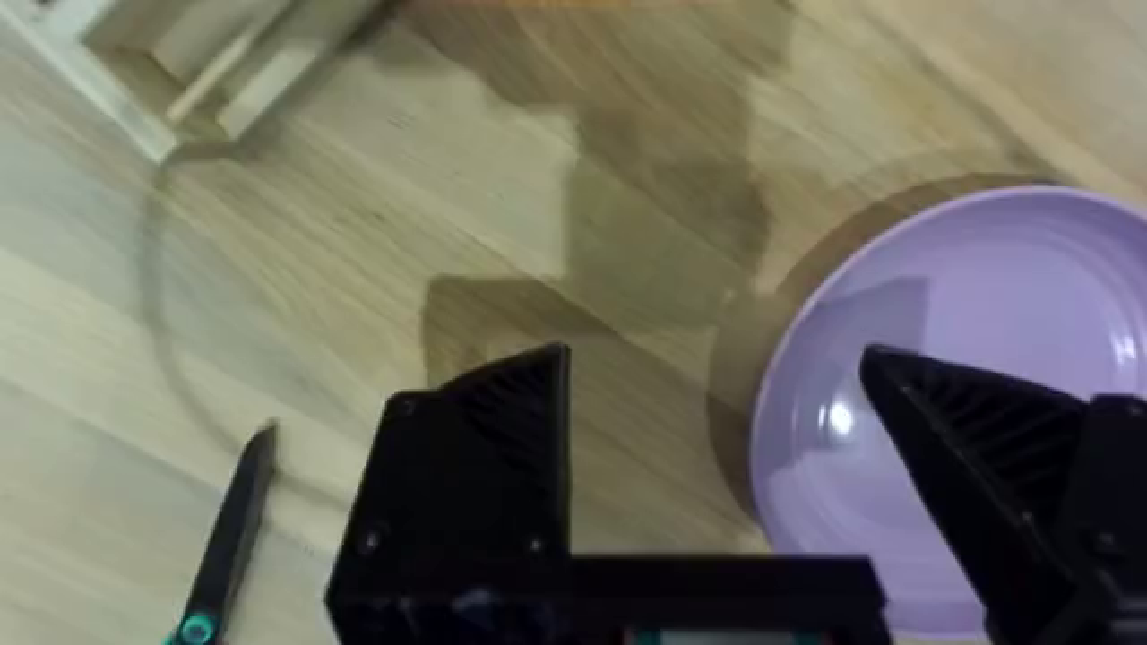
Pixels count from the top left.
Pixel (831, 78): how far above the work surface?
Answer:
0.0cm
